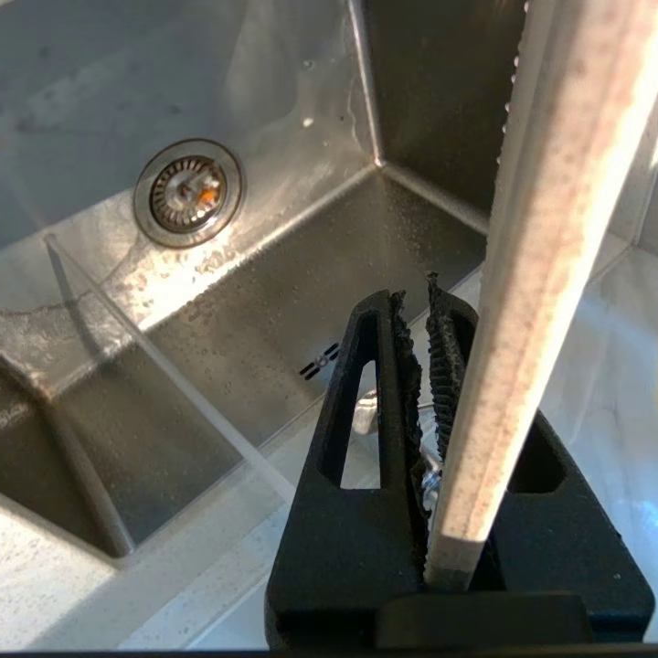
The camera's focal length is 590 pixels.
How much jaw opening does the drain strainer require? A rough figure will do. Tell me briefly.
Around 12 cm across.
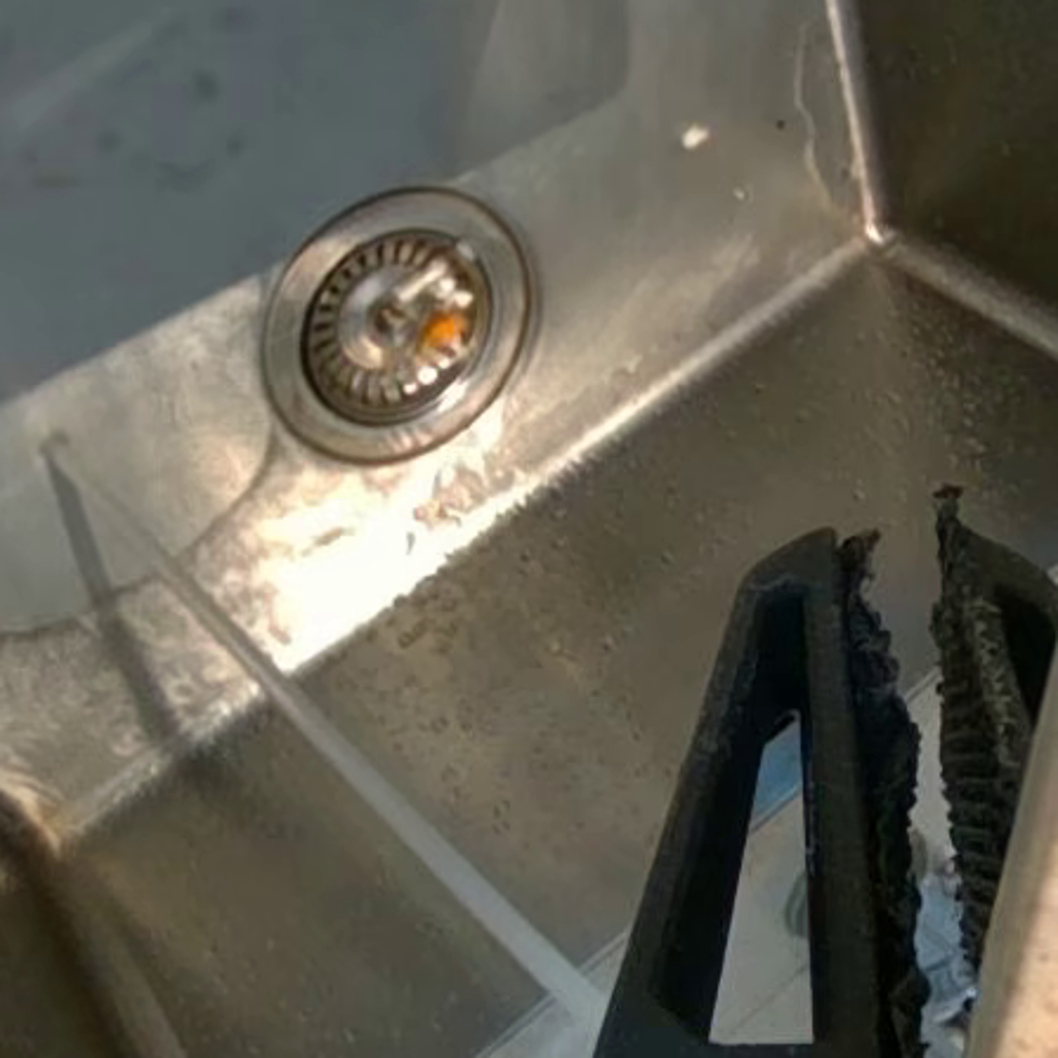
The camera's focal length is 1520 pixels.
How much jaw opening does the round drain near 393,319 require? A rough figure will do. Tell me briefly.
Around 12 cm across.
